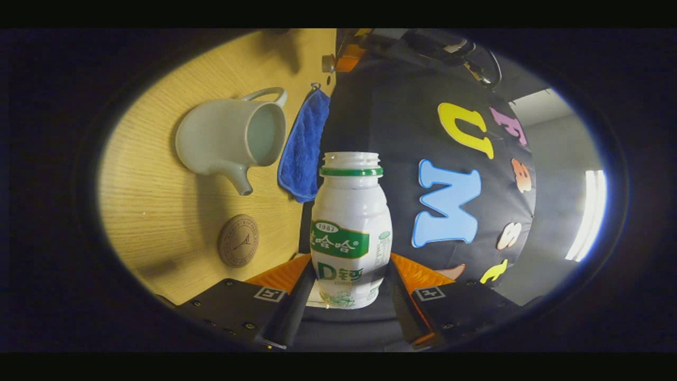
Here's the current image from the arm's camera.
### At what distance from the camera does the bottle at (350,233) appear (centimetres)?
~9.2 centimetres

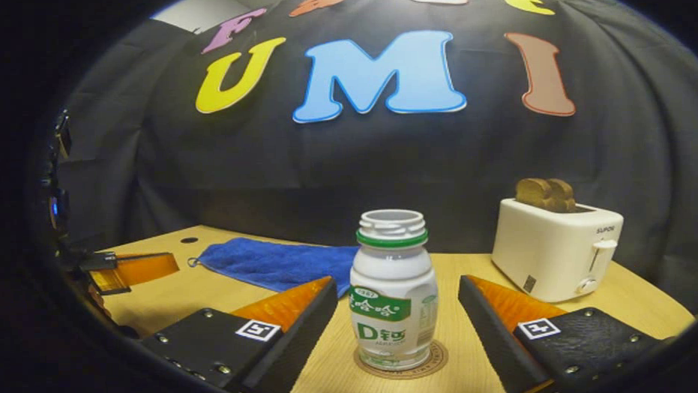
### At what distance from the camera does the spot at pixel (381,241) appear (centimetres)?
~12.7 centimetres

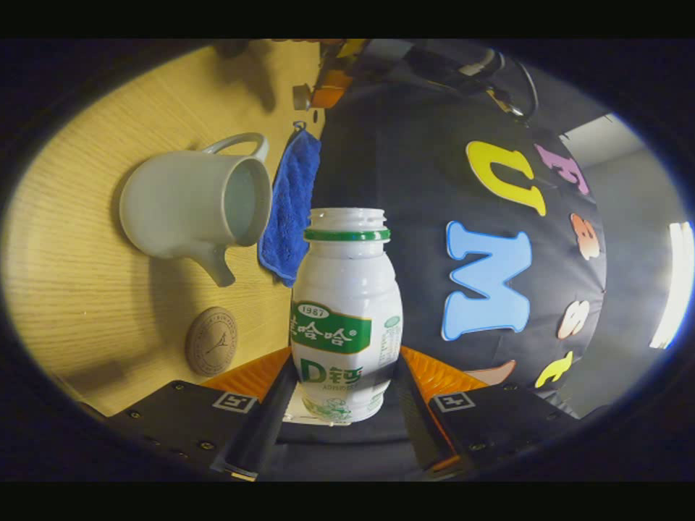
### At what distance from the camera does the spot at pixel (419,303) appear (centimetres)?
~50.8 centimetres

